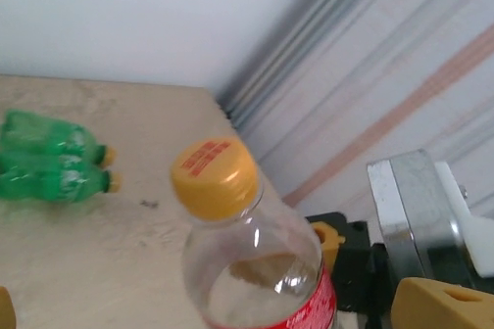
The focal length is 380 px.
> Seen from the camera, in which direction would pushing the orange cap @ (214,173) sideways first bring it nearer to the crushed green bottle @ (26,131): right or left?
Left.
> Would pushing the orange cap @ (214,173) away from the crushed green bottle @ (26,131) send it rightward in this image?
Yes.
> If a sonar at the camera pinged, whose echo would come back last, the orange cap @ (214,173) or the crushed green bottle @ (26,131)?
The crushed green bottle.
